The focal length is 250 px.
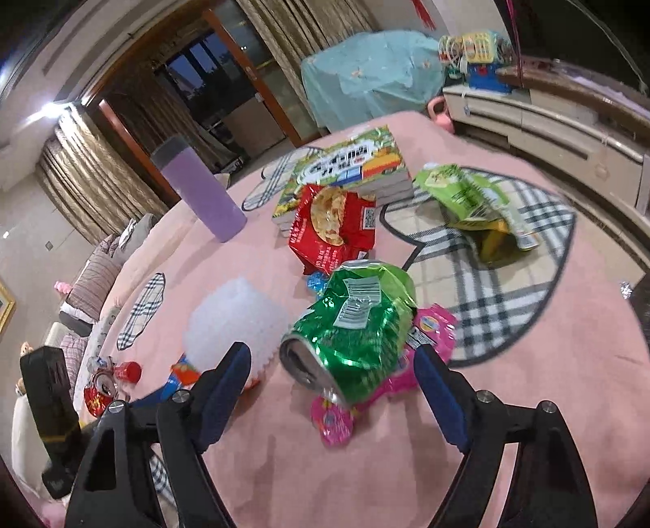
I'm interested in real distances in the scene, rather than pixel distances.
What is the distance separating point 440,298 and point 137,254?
7.221ft

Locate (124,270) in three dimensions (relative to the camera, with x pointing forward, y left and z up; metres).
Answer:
(1.604, 1.735, 0.074)

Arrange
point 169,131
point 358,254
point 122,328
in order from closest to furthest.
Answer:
point 358,254 → point 122,328 → point 169,131

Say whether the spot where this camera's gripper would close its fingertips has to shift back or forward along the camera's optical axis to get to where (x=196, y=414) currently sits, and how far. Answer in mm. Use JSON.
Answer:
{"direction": "back", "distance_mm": 68}

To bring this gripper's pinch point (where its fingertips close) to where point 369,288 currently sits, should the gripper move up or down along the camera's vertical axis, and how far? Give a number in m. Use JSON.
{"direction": "up", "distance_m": 0.032}

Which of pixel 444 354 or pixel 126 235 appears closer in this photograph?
pixel 444 354

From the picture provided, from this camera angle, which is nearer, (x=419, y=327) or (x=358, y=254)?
(x=419, y=327)

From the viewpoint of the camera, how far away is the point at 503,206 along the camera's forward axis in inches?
6.31

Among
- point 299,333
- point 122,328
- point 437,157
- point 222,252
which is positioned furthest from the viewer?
point 122,328

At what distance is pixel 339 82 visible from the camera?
47.31 inches

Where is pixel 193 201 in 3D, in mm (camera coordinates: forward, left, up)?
(339, 213, 122)

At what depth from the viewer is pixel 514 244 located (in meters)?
0.135

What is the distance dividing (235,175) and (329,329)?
3179 millimetres

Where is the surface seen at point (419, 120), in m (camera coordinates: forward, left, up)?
(0.361, -0.162, 0.284)

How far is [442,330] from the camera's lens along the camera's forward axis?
5.26 inches

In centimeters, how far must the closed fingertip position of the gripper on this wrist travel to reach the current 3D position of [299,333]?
2.1

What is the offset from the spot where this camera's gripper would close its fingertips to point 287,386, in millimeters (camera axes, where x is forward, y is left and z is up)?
(39, 31, -41)

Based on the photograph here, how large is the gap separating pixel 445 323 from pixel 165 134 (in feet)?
12.145

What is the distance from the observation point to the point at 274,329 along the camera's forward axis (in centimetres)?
17.6

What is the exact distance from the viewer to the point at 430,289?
0.534 feet

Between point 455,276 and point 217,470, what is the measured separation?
23.3 cm

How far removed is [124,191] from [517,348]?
2.700 metres

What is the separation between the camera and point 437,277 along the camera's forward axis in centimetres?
16.6

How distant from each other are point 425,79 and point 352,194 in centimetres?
142.7

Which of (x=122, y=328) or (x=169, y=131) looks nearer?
(x=122, y=328)

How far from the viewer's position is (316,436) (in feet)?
0.440

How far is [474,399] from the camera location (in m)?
0.067
